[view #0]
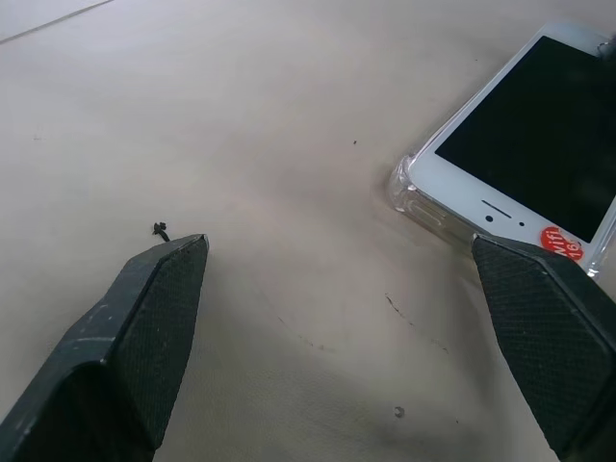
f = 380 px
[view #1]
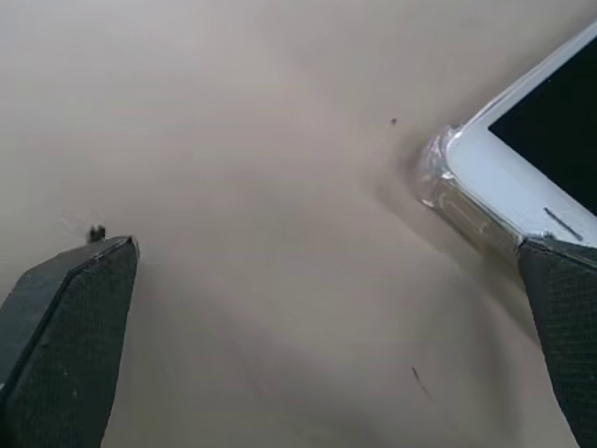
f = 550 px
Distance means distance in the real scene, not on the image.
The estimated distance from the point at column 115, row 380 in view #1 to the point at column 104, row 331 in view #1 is 8 millimeters.
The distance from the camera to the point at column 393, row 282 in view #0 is 107 millimeters.
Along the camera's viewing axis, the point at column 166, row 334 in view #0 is 70 millimeters out.
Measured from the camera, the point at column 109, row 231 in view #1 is 104 millimeters away.
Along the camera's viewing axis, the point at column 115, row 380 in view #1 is 81 millimeters out.
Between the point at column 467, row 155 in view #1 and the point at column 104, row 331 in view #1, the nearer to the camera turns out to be the point at column 104, row 331 in view #1.
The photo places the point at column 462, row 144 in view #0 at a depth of 126 millimeters.
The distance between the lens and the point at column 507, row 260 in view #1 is 115 millimeters.
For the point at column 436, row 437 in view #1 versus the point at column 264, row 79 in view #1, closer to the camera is the point at column 436, row 437 in view #1.
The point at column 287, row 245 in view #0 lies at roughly 108 millimeters from the camera.
